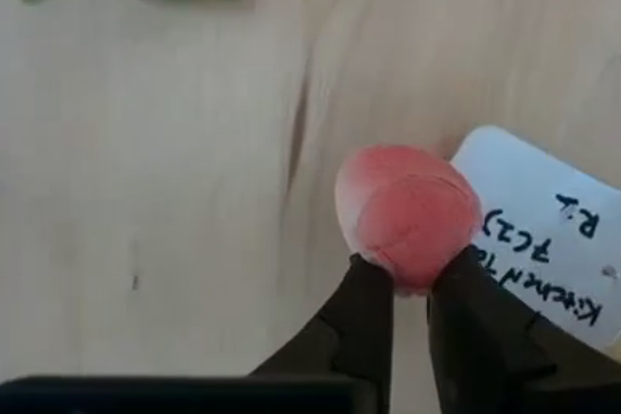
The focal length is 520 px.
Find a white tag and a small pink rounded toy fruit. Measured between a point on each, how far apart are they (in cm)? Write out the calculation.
White tag: at (573, 236), depth ≈ 9.5 cm
Small pink rounded toy fruit: at (409, 214), depth ≈ 9.1 cm
Gap in the image plane ≈ 3.1 cm
Depth gap = 9.5 - 9.1 = 0.4 cm
Total distance = √(gap in the image plane² + depth gap²) = √(3.1² + 0.4²) = 3.1 cm
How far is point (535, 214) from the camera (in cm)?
9.6
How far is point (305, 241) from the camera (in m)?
0.101
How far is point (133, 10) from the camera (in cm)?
10.1
